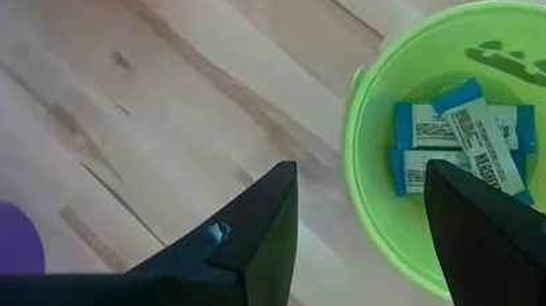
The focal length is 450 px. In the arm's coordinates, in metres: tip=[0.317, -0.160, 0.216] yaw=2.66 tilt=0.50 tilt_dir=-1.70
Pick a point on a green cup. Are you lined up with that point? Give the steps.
Green cup: pixel (511, 139)
Going straight down, the gripper lands at: (401, 167)
Offset right in the picture ≈ 0.073 m
Offset up in the picture ≈ 0.019 m
Picture right, in the arm's axes = (cos(yaw), sin(yaw)) = (cos(2.66), sin(2.66)) = (-0.886, 0.463)
Picture up, in the arm's axes = (-sin(yaw), cos(yaw)) = (-0.463, -0.886)
Move = offset right × picture right + offset up × picture up = 0.073 × (-0.886, 0.463) + 0.019 × (-0.463, -0.886) = (-0.073, 0.017) m
Target = tip + move = (0.317, -0.160) + (-0.073, 0.017) = (0.244, -0.143) m
Length of the move = √((-0.073)² + 0.017²) = 0.075 m
Lined up (within 0.02 m)? 0.075 ≥ 0.02, so no
